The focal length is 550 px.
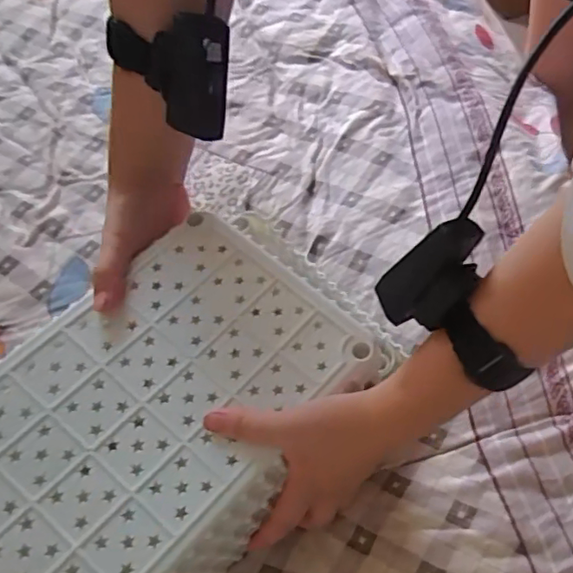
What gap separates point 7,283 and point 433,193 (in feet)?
1.38

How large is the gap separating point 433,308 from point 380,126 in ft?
1.20

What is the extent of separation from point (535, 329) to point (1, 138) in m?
0.67

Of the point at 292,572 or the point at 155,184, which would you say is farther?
the point at 155,184

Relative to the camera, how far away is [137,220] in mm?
467

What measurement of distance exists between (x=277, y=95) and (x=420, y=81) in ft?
0.54

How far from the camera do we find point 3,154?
722 mm

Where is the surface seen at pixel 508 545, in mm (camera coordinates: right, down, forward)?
(161, 189, 357)

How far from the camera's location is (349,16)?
71.4cm

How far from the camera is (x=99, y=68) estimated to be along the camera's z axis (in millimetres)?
774

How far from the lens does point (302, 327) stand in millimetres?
407

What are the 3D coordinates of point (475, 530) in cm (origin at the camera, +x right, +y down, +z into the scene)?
(13.9, 18.1, 36.8)

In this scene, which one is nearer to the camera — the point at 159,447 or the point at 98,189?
the point at 159,447

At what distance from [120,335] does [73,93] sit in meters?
0.42

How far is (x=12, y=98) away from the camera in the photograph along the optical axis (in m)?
0.78

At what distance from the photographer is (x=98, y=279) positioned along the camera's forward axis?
0.45 metres

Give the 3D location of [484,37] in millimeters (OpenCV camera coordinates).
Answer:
(245, -296, 666)

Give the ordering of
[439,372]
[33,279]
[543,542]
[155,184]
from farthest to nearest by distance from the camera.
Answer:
[33,279], [155,184], [543,542], [439,372]

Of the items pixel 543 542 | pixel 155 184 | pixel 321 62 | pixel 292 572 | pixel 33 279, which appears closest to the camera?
pixel 543 542

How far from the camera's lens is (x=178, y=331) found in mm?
426

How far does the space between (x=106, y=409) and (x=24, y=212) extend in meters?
0.33

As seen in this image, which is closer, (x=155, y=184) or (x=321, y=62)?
(x=155, y=184)

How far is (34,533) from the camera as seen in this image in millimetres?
374
